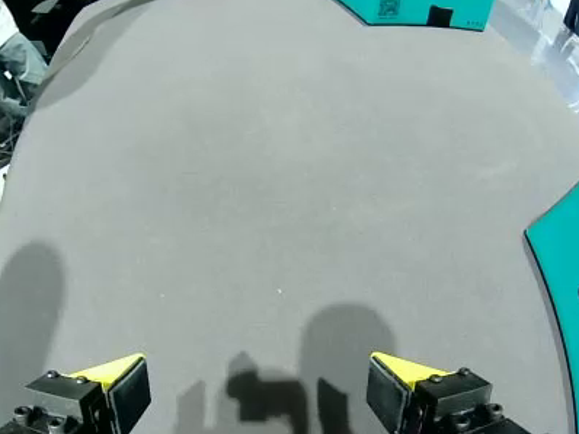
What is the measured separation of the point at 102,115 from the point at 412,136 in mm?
396

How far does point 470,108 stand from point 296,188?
0.909ft

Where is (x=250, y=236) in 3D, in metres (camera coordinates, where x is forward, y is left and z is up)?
(0.262, 0.033, -0.017)

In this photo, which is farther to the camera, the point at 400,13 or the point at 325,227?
the point at 400,13

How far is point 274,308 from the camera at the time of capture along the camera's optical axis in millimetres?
232

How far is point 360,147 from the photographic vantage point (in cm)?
30.8

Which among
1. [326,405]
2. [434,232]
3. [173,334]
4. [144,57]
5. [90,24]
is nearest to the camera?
[326,405]

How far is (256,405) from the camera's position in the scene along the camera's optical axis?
0.642 ft

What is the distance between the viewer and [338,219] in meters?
0.27

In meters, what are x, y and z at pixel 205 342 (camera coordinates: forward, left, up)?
(0.219, 0.064, -0.097)

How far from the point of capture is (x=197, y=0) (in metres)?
0.53

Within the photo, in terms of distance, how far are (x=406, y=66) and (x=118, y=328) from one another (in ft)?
1.55

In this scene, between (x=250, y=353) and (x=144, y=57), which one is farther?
(x=144, y=57)

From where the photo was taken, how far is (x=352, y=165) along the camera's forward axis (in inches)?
11.70

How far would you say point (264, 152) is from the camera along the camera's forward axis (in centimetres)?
30.7

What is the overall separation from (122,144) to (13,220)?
0.601 feet

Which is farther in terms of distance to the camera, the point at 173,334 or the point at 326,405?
the point at 173,334

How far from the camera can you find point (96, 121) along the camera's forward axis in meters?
0.35

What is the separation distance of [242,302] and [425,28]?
56.0cm

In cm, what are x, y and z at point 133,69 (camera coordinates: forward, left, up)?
(40.7, 23.9, 24.4)

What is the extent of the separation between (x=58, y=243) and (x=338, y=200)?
29.3 centimetres

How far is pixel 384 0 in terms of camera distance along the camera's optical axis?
0.40 m

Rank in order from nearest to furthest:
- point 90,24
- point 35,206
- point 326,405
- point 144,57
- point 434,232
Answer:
point 326,405 → point 434,232 → point 35,206 → point 144,57 → point 90,24
